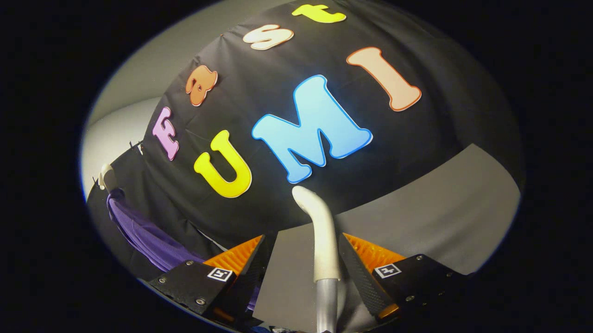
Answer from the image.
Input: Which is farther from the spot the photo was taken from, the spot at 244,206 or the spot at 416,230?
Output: the spot at 244,206
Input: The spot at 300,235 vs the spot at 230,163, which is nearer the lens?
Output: the spot at 300,235
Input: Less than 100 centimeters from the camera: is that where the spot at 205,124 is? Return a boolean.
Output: true
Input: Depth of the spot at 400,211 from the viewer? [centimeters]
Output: 21.1 centimeters
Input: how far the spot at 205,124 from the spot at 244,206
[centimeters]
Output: 48.8 centimeters
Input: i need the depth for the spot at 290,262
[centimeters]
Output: 26.4 centimeters
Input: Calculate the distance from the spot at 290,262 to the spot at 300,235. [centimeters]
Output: 7.8 centimeters
